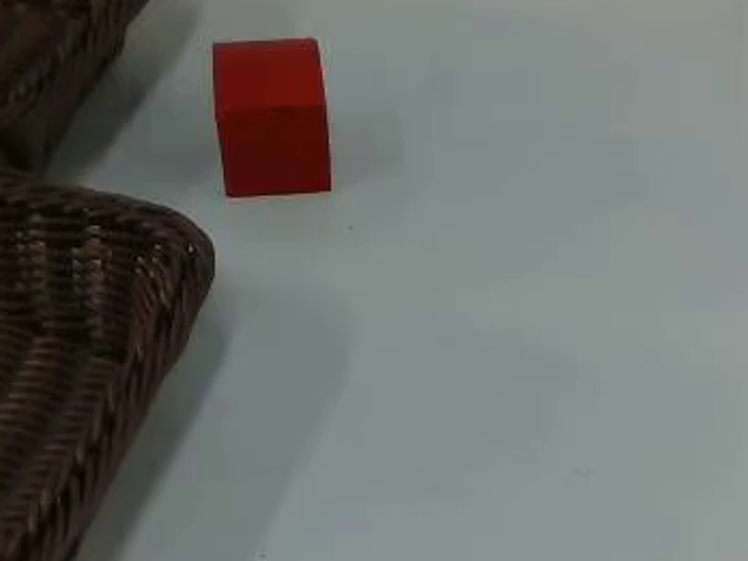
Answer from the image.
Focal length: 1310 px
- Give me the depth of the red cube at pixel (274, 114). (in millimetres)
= 564
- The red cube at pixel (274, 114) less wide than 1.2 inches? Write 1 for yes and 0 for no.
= 0
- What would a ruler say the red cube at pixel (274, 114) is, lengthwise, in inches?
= 3
